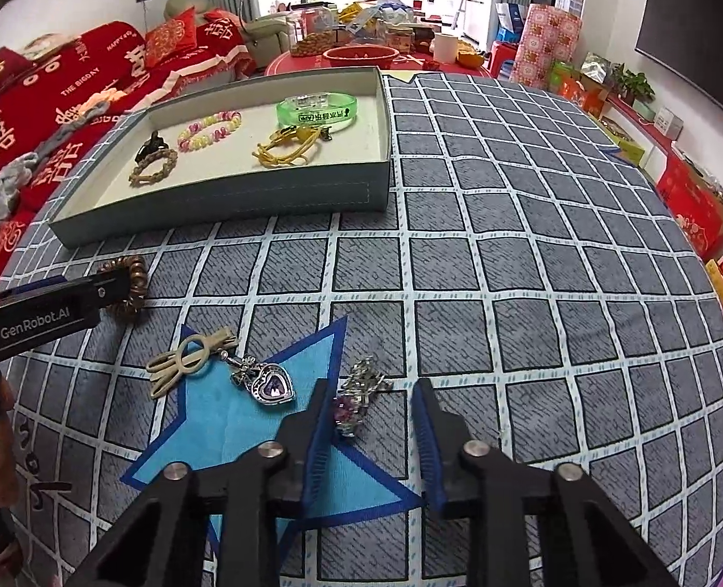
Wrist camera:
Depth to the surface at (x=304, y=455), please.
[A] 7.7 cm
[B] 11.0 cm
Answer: A
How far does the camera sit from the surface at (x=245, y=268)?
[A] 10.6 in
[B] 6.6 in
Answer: B
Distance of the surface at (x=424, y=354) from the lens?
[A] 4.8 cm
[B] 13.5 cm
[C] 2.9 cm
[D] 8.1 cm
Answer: B
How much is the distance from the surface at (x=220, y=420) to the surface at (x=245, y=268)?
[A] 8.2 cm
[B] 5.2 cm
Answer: A
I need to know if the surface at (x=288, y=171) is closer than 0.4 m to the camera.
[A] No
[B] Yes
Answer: B
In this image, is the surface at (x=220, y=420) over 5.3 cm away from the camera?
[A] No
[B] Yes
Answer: B
